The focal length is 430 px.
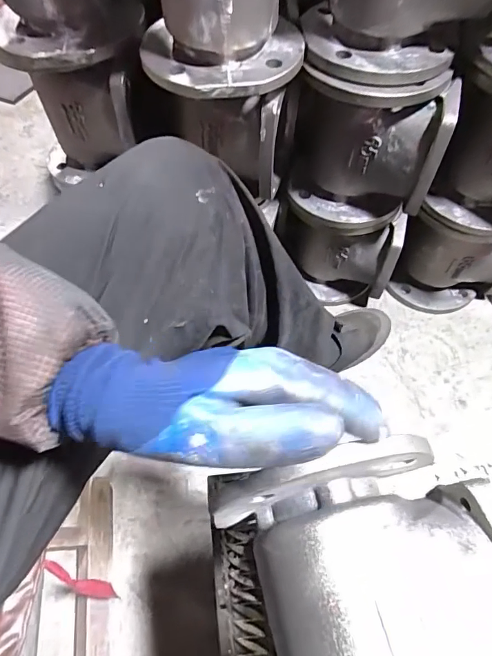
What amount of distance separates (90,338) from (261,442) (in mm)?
116

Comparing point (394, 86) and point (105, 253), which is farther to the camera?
point (394, 86)

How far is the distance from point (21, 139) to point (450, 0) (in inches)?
39.82

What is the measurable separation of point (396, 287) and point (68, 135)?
58.3cm

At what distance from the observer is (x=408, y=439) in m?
0.288

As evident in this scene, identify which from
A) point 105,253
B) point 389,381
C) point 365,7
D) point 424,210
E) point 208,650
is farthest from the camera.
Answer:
point 389,381

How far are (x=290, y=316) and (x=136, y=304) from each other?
0.193 meters

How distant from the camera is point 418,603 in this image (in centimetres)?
25.8

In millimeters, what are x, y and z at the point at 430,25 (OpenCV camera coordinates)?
(186, -303, 432)

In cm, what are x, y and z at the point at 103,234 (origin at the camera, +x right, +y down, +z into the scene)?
(-10.1, -6.6, 30.7)

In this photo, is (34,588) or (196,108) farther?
(196,108)

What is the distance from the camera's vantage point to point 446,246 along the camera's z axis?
2.215 ft

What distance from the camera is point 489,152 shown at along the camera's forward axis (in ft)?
1.741

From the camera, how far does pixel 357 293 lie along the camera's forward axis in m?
0.778

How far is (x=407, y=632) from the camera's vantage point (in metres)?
0.249

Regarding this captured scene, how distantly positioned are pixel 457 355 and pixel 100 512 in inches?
23.80

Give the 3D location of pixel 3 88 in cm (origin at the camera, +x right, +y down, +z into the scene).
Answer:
(-62.8, -61.8, 112.1)

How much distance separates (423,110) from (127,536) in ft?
2.127

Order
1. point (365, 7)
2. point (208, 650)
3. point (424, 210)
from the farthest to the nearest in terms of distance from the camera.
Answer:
point (424, 210) → point (208, 650) → point (365, 7)

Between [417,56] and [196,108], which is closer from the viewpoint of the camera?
[417,56]

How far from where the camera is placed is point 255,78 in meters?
0.437

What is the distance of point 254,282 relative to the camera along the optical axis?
41.6 cm

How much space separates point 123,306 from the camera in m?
0.328
